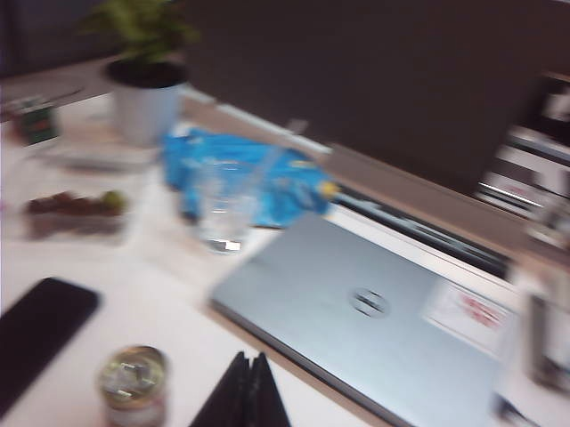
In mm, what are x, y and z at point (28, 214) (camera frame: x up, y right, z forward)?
(-3, -345, 536)

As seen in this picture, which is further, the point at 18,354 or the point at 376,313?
the point at 376,313

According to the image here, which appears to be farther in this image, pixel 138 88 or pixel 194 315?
pixel 138 88

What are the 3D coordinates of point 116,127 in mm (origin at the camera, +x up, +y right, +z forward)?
(156, -320, 749)

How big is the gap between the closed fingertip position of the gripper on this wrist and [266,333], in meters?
0.35

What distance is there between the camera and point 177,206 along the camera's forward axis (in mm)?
626

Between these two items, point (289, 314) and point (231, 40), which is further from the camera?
point (231, 40)

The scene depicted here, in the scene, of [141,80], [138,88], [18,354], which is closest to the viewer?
[18,354]

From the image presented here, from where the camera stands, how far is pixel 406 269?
548 mm

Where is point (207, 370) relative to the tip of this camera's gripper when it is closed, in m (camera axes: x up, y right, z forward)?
(-0.125, -0.075, 0.320)

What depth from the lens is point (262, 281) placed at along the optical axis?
495 mm

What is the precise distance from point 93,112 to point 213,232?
1.596ft

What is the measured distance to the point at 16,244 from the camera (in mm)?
519

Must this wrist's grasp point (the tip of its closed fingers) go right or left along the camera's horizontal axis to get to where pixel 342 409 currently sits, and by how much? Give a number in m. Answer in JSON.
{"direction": "right", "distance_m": 0.061}

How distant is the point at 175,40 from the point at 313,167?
31.1 cm

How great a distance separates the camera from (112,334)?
1.424 ft

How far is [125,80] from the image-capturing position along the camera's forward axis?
688 mm

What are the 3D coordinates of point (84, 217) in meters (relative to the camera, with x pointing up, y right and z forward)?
(-0.007, -0.276, 0.546)

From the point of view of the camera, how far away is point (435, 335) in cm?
46.4

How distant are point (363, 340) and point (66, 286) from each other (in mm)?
340

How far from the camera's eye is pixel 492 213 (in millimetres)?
647

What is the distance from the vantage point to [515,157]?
91.1cm

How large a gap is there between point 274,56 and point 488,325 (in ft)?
1.94

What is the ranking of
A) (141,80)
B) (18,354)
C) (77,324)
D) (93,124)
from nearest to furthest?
(18,354), (77,324), (141,80), (93,124)

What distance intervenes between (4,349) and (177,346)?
0.536ft

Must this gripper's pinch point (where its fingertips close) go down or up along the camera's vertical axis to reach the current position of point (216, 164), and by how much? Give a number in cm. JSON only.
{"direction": "up", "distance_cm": 10.0}

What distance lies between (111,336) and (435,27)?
597 millimetres
